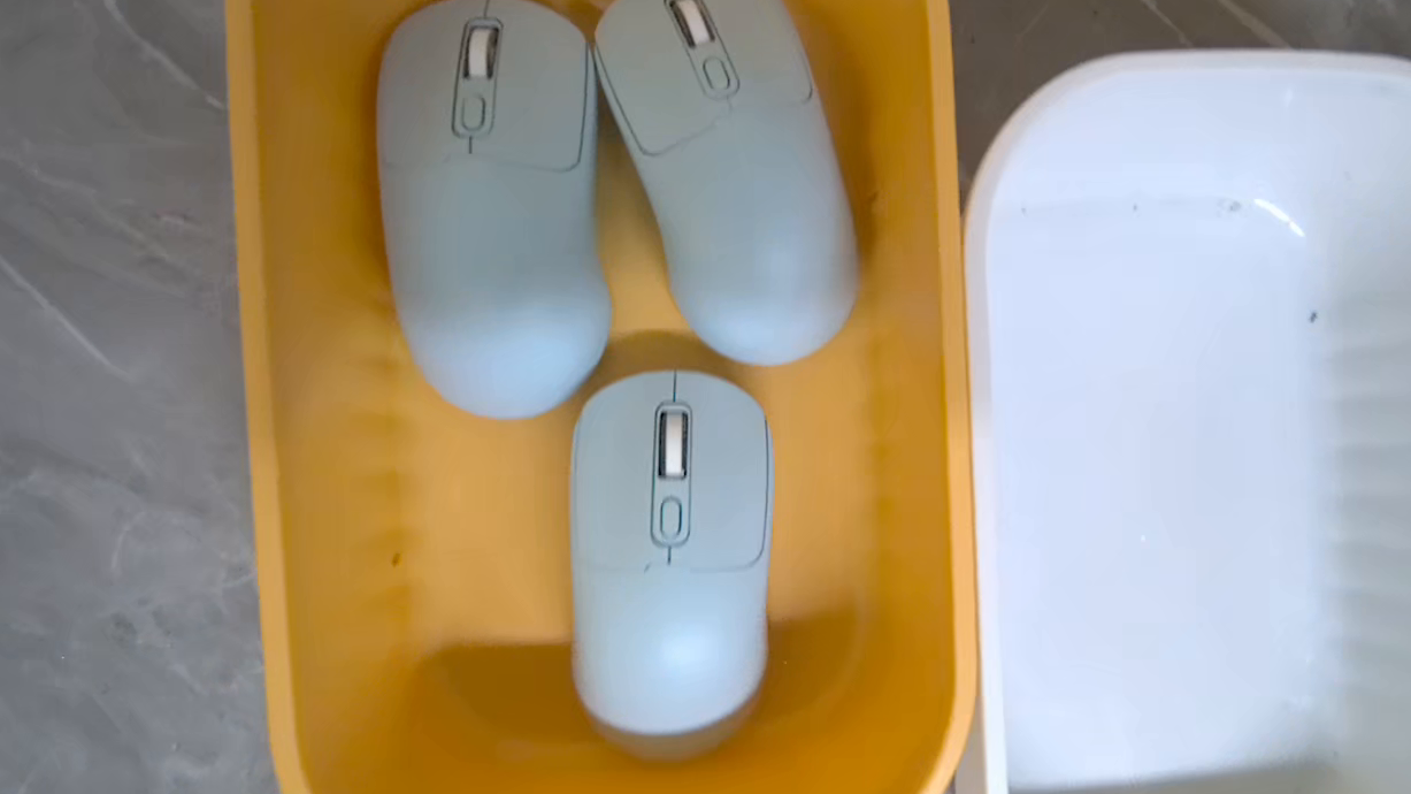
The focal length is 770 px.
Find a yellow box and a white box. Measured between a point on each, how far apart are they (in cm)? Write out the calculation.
Yellow box: at (250, 134), depth: about 16.8 cm
White box: at (1240, 447), depth: about 26.7 cm
Gap across the image: about 28.0 cm
Depth gap = 26.7 - 16.8 = 9.9 cm
Total distance = sqrt(gap across the image^2 + depth gap^2) = sqrt(28.0^2 + 9.9^2) = 29.7 cm
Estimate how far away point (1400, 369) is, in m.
0.244
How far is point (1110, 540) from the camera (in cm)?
26.1
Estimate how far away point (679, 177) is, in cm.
21.3
